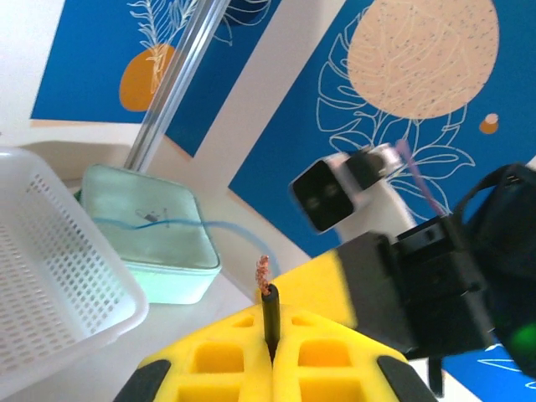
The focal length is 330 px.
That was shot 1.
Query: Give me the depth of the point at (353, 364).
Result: 0.063 m
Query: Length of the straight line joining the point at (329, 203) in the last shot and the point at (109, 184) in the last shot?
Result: 0.484 m
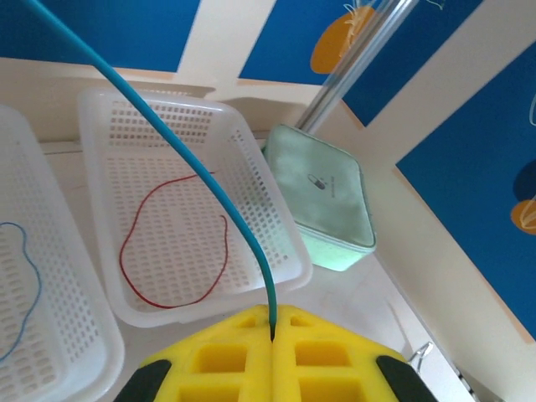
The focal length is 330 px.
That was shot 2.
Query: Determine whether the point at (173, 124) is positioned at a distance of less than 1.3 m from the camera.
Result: yes
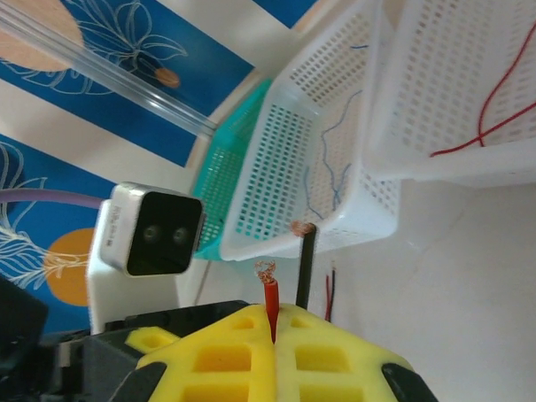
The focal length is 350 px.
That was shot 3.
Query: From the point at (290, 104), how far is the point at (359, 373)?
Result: 0.590 m
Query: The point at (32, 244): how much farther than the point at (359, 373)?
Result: 0.623 m
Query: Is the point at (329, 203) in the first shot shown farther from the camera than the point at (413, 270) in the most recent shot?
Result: no
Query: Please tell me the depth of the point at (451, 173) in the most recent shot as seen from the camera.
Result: 0.220 m
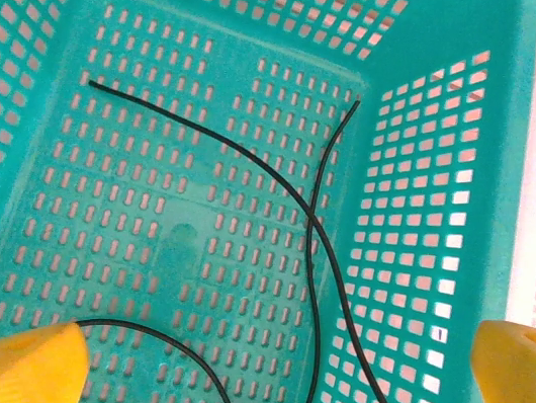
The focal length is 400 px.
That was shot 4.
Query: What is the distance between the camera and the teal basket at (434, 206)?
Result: 0.198 m
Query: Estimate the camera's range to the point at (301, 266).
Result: 0.250 m
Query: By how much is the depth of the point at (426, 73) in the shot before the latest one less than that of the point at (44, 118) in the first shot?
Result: 0.231 m
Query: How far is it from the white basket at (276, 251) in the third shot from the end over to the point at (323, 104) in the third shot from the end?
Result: 0.455 m
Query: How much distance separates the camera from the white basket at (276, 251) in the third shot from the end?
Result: 0.497 m
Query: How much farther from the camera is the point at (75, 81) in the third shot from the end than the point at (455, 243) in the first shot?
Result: 0.297 m
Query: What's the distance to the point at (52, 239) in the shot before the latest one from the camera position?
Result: 0.703 m
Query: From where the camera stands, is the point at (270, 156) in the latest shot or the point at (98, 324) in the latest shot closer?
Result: the point at (98, 324) in the latest shot
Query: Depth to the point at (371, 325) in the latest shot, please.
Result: 0.213 m
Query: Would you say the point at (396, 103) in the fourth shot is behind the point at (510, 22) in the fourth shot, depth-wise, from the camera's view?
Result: yes
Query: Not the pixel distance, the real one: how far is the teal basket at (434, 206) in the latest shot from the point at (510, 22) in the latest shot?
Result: 0.095 m
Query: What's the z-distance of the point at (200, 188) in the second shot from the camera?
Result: 0.575 m
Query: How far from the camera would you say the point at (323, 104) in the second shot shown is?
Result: 0.806 m
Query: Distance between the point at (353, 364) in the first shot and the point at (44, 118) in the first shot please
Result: 0.661 m
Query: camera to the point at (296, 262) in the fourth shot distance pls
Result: 0.250 m
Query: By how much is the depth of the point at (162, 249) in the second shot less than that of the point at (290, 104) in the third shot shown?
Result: 0.141 m
